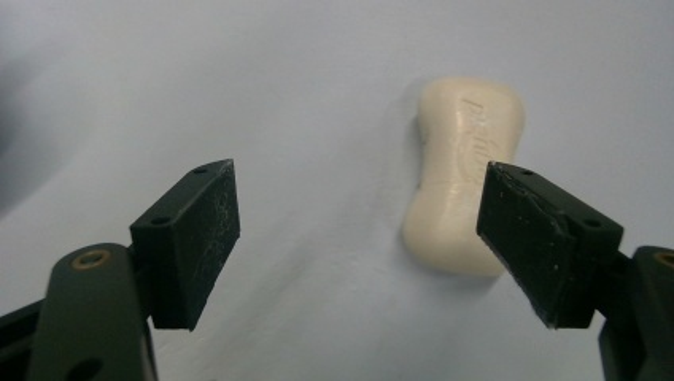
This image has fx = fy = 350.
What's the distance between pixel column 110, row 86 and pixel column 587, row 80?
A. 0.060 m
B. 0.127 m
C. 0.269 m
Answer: C
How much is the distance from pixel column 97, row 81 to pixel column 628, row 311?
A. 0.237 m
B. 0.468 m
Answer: A
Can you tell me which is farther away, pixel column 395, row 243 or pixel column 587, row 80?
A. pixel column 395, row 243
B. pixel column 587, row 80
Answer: B
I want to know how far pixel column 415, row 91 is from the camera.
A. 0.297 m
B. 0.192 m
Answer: B
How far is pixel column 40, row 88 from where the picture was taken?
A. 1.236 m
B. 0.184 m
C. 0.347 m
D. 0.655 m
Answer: B
